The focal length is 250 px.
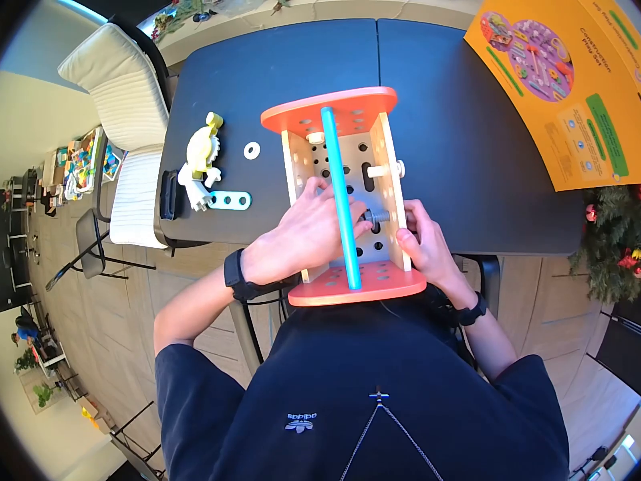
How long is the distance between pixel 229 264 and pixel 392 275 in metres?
0.210

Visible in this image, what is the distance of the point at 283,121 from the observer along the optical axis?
326 mm

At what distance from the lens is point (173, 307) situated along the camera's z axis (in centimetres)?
29.3

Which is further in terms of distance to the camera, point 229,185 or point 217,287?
point 229,185

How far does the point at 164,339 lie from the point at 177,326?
0.129 feet

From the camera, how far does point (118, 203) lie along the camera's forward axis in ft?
3.135

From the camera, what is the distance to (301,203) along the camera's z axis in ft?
1.054

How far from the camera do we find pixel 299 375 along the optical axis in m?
0.308

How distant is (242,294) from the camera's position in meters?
0.284

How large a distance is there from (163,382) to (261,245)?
0.747 feet

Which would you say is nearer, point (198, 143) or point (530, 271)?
point (198, 143)

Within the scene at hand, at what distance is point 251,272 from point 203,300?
0.080m

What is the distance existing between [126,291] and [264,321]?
1239mm

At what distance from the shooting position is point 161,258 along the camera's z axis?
136.9 cm

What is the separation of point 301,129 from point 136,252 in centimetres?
169.3

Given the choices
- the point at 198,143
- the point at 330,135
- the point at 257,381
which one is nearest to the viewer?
the point at 330,135

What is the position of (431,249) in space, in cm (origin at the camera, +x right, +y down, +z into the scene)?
(15.9, 1.3, 32.8)

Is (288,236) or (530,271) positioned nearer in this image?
(288,236)

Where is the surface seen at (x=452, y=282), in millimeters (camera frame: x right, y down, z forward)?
(197, 65, 329)

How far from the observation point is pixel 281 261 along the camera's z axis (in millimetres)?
279

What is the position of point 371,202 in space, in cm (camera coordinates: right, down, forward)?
(8.4, -6.3, 39.7)

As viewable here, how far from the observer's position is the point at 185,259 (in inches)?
52.36

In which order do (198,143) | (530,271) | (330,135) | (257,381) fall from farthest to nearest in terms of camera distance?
(530,271) > (198,143) > (257,381) > (330,135)
